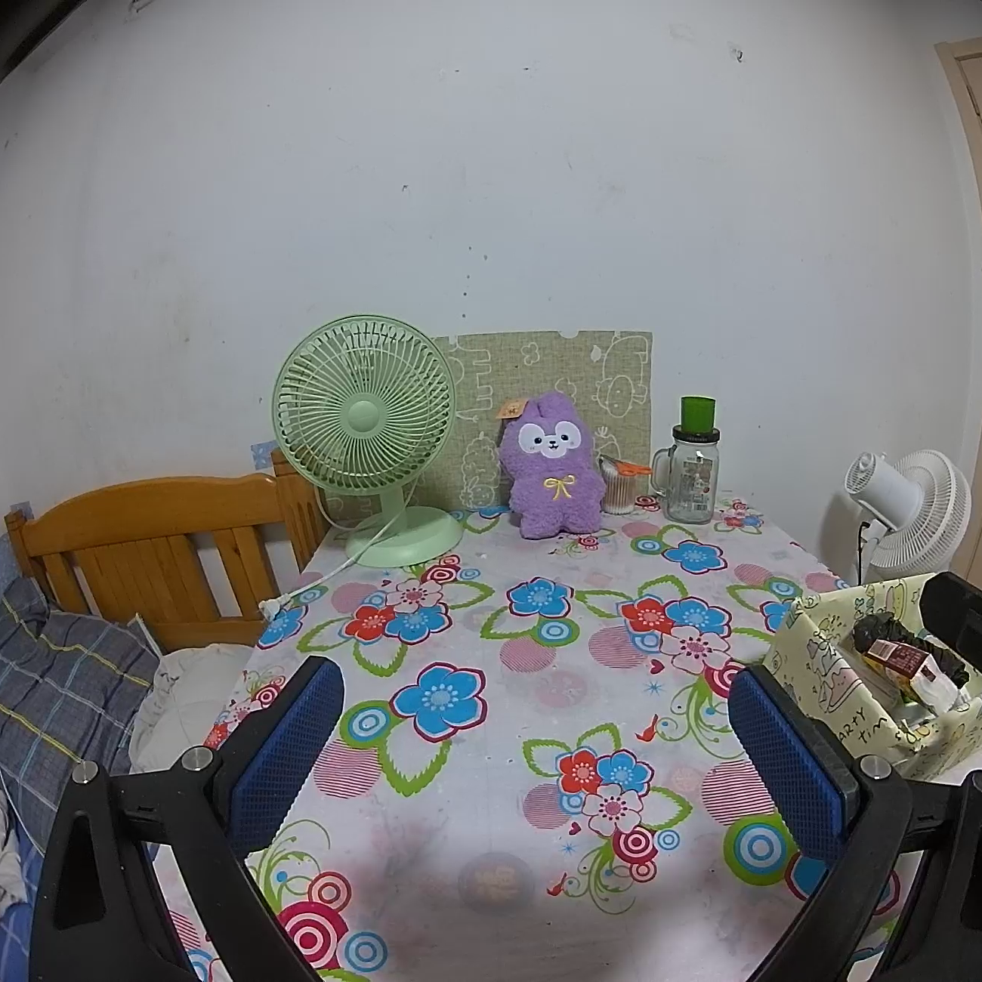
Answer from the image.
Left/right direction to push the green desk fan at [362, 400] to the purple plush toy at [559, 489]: right.
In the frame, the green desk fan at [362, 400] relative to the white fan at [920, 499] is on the left.
